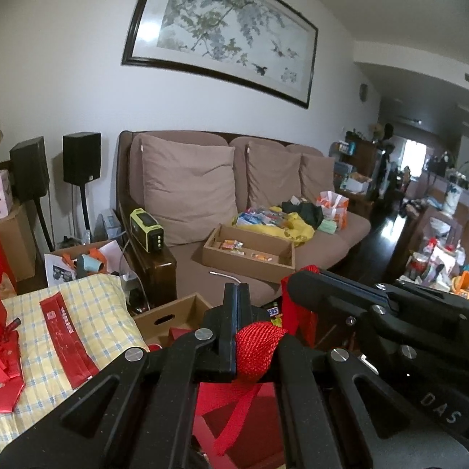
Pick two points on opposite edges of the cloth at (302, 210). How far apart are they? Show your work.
Real span ≈ 26.3 cm
Endpoints: (287, 201), (322, 221)
Apparent span = √((322 - 287)² + (221 - 201)²) = 40 px
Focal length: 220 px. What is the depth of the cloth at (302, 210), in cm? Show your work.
Depth = focal length · real span / apparent span = 220 · 26.3 / 40 = 144.7 cm
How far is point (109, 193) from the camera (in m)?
1.099
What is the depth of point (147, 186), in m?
0.940
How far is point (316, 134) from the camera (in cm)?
212.3
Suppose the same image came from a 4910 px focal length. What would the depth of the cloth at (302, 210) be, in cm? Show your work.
Depth = focal length · real span / apparent span = 4910 · 26.3 / 40 = 3228.3 cm
